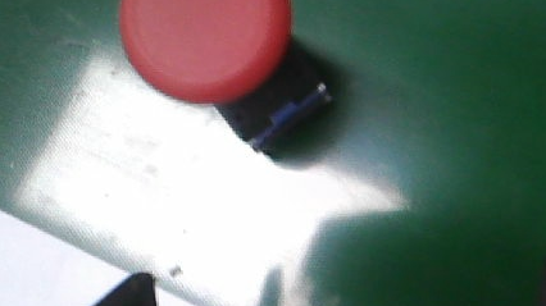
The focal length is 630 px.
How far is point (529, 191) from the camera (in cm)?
19.5
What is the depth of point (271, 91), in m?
0.167
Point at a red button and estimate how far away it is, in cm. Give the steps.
Pixel: (206, 0)
Opposite edges: (119, 16), (290, 16)
Size in the image = 290 − 119 = 171 px
Real size ≈ 3.5 cm
Distance from the camera = focal length × real size / size in the image = 630 × 3.5 / 171 = 12.9 cm
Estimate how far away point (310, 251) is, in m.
0.198
